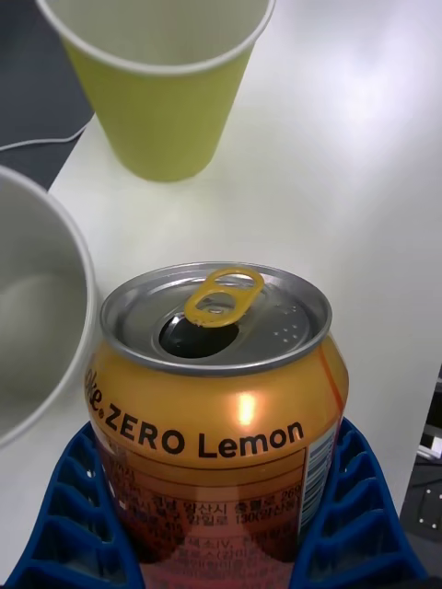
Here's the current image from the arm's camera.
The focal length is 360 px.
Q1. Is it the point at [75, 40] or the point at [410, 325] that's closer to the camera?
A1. point at [75, 40]

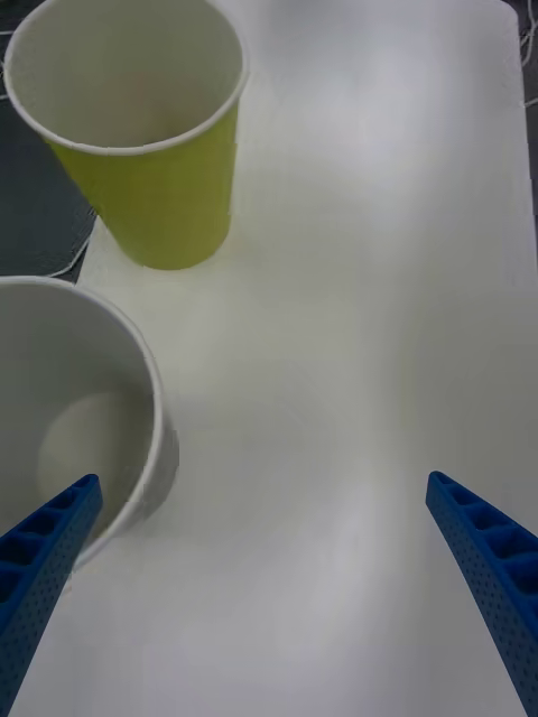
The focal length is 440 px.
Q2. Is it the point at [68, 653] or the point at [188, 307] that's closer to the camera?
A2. point at [68, 653]

